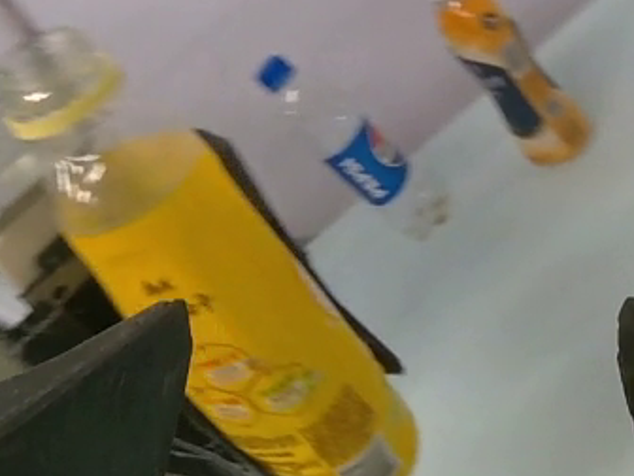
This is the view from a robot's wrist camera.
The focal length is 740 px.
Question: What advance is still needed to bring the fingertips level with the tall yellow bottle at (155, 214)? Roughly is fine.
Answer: Looks like 0.05 meters.

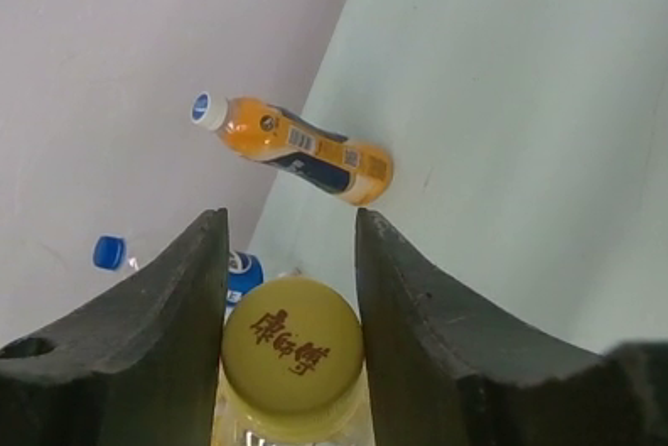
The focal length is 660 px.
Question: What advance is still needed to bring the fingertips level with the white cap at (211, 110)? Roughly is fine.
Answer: Looks like 0.30 meters.

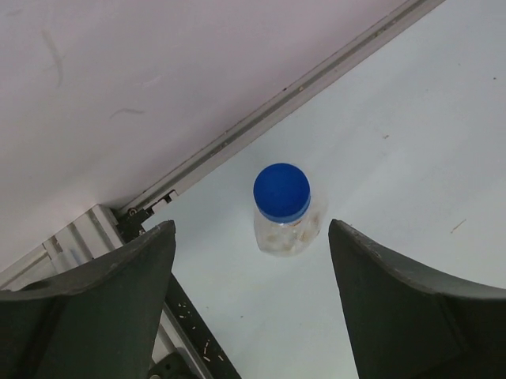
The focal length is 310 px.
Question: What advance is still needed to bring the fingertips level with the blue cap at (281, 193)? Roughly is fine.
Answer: Looks like 0.02 meters.

